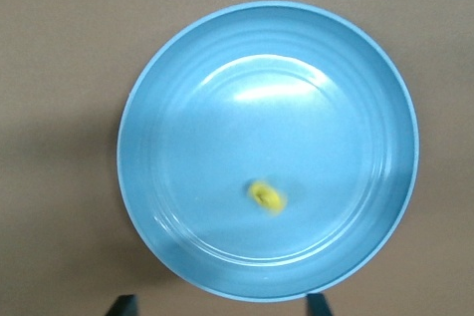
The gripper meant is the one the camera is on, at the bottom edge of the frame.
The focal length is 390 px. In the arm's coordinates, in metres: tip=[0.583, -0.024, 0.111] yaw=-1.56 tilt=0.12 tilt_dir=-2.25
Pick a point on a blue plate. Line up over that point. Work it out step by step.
Blue plate: pixel (272, 94)
Spot straight below the gripper: (216, 221)
Offset right in the image ≈ 0.041 m
Offset up in the image ≈ 0.088 m
Image right, in the arm's axes = (cos(yaw), sin(yaw)) = (cos(-1.56), sin(-1.56)) = (0.011, -1.000)
Image up, in the arm's axes = (-sin(yaw), cos(yaw)) = (1.000, 0.011)
Move = offset right × image right + offset up × image up = 0.041 × (0.011, -1.000) + 0.088 × (1.000, 0.011) = (0.088, -0.040) m
New position = tip + move = (0.583, -0.024) + (0.088, -0.040) = (0.671, -0.064) m
Length of the move = √(0.088² + (-0.040)²) = 0.097 m
Lined up before moving (within 0.02 m)? 0.097 ≥ 0.02, so no
